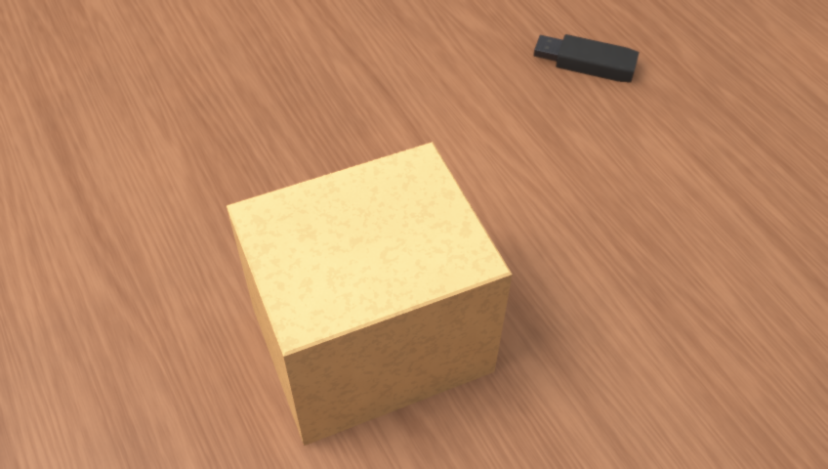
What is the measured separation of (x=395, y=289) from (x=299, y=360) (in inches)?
1.42

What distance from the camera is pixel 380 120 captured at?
1.301 ft

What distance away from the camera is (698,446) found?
30.2cm

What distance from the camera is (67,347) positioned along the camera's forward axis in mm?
323

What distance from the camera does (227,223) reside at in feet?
1.179

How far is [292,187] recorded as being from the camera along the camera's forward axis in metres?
0.286

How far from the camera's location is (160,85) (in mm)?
409

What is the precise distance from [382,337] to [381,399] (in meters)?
0.041

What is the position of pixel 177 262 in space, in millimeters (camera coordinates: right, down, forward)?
(-97, 11, 347)

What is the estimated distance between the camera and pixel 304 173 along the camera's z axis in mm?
377

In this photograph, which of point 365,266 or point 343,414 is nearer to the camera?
point 365,266

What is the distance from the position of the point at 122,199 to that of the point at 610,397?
21.8 cm

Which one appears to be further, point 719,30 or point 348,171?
point 719,30

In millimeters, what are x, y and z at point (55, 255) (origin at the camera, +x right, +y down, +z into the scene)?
(-147, 9, 348)

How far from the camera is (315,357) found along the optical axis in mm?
256

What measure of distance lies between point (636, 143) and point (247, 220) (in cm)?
19.6

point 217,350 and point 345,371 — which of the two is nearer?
point 345,371
